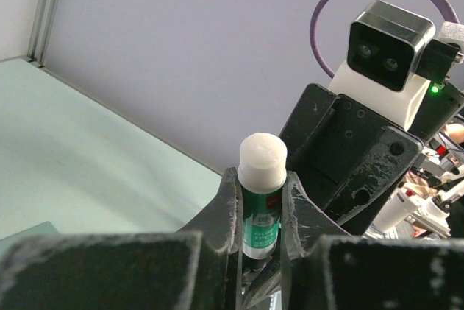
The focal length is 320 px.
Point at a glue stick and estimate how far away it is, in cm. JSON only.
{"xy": [262, 146], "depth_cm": 12.3}
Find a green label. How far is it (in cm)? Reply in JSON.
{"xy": [260, 204], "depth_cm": 10.2}
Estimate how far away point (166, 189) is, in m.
0.76
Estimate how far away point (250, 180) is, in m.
0.12
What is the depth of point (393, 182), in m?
0.18
